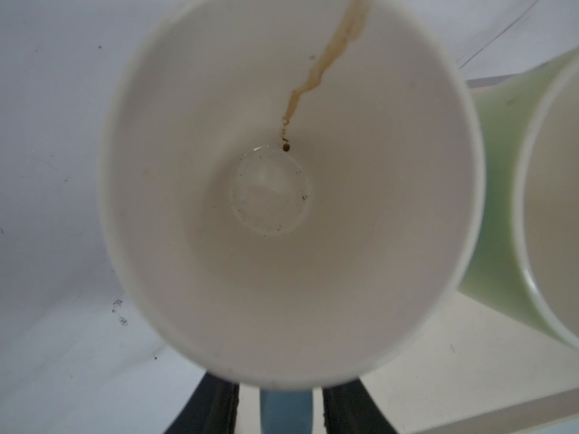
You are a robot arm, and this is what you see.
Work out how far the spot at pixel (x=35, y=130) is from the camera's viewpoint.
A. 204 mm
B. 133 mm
B.
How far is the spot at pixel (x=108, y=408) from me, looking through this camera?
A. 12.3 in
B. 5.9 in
B.
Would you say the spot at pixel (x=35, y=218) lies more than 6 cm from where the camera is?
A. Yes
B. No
A.
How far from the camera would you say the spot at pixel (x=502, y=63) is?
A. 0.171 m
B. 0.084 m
A.
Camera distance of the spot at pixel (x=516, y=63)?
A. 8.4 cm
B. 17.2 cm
B.
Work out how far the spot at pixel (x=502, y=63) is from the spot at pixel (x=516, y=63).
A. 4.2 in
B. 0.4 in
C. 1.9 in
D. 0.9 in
B.
